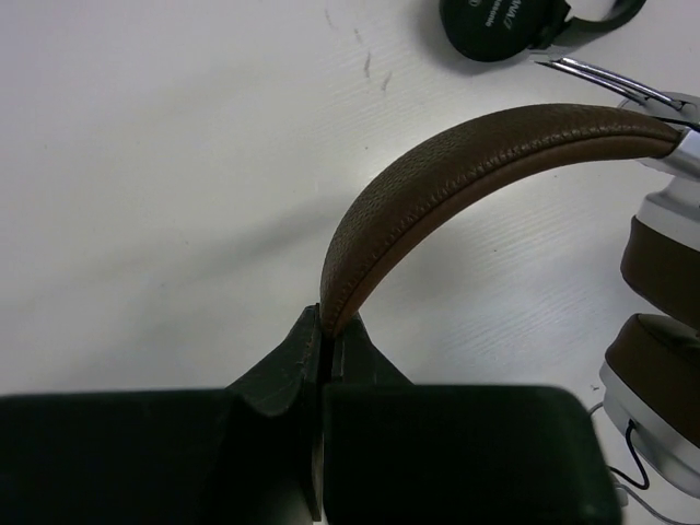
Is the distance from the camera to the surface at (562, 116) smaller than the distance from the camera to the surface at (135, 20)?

Yes.

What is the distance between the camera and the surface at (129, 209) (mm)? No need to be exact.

285 millimetres.

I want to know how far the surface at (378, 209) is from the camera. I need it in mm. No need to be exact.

108 millimetres.

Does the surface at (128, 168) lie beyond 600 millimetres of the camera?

No.

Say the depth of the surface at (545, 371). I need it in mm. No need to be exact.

328 millimetres.

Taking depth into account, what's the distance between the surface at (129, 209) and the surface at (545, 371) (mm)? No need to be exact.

323 millimetres.

